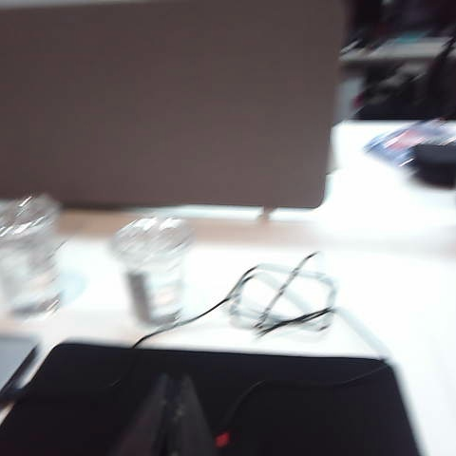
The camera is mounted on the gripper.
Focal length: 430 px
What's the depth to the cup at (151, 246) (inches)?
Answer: ~18.4 inches
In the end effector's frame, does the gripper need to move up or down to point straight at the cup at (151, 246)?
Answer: down
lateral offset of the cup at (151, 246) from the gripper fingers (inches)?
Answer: left by 2.7 inches
